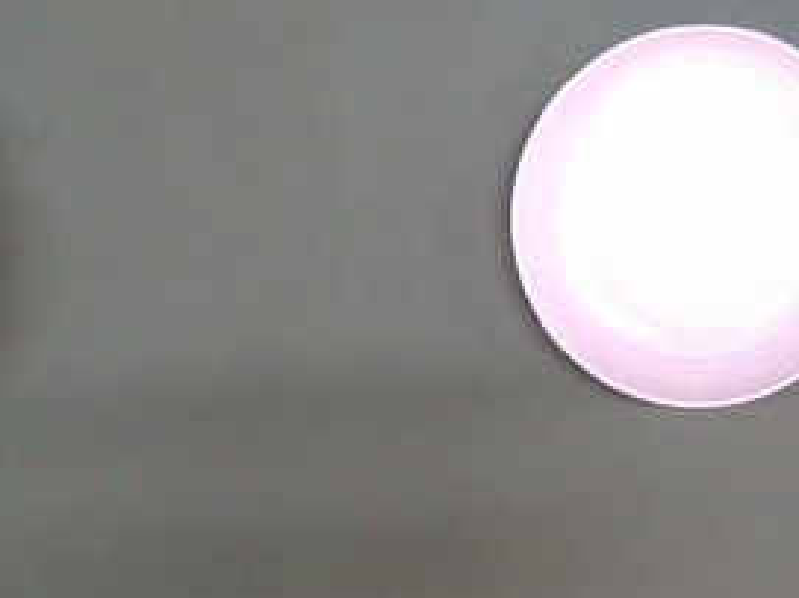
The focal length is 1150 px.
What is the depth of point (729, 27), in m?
0.583
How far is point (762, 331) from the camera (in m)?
0.616
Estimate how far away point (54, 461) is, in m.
0.642
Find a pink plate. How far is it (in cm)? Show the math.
Location: (700, 184)
Edges: (701, 27), (701, 405)
Apparent size = 405 - 27 = 378 px
Physical size ≈ 19.6 cm
Distance from the camera = focal length · physical size / apparent size = 1150 · 19.6 / 378 = 59.6 cm
